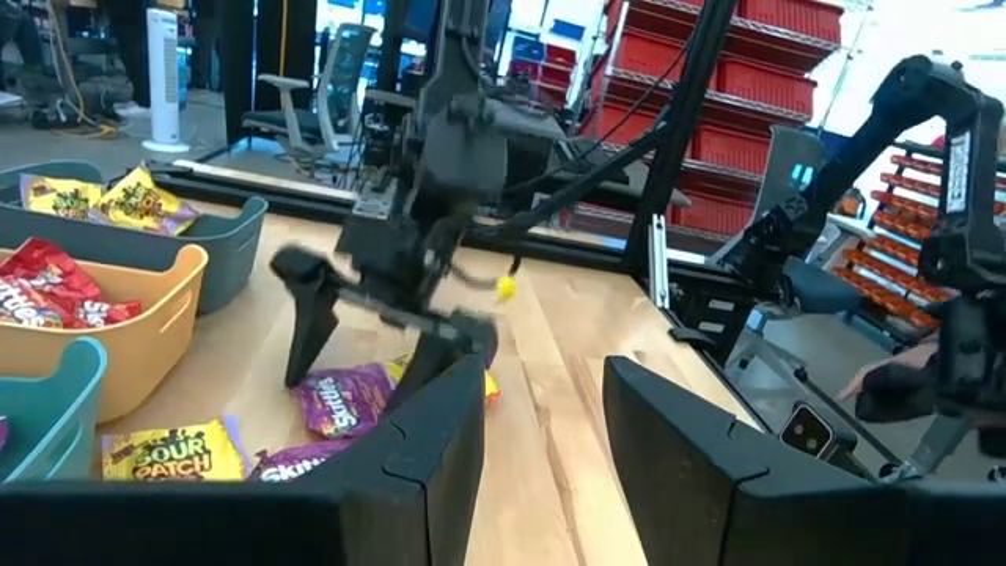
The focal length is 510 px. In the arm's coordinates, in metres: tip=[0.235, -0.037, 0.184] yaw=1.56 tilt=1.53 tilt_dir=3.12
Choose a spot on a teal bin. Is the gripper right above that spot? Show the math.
Teal bin: at (51, 403)
Where the gripper would land: below the picture
Offset right in the picture ≈ -0.229 m
Offset up in the picture ≈ 0.133 m
Picture right, in the arm's axes = (cos(yaw), sin(yaw)) = (cos(1.56), sin(1.56)) = (0.011, 1.000)
Picture up, in the arm's axes = (-sin(yaw), cos(yaw)) = (-1.000, 0.011)
Move = offset right × picture right + offset up × picture up = -0.229 × (0.011, 1.000) + 0.133 × (-1.000, 0.011) = (-0.136, -0.228) m
Target = tip + move = (0.235, -0.037) + (-0.136, -0.228) = (0.099, -0.265) m
Distance to move = √((-0.136)² + (-0.228)²) = 0.265 m
Lined up (within 0.02 m)? 0.265 ≥ 0.02, so no
